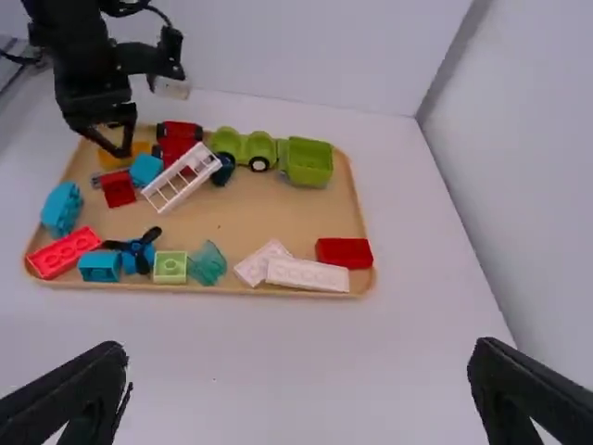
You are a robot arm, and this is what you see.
(1) Say the depth of the wooden tray at (297, 218).
Solution: About 0.483 m.
(2) Say the depth of pixel (362, 28).
Solution: About 0.580 m.
(3) Say the depth of the red brick at (344, 252).
Solution: About 0.436 m.
(4) Say the depth of pixel (490, 219).
Solution: About 0.525 m.
(5) Say the depth of pixel (455, 46).
Solution: About 0.621 m.
(6) Say the depth of pixel (441, 69).
Solution: About 0.651 m.
(7) distance from camera to pixel (376, 419)?
Solution: About 0.345 m.
(8) Distance of pixel (9, 239) from the lens?
Solution: About 0.387 m.
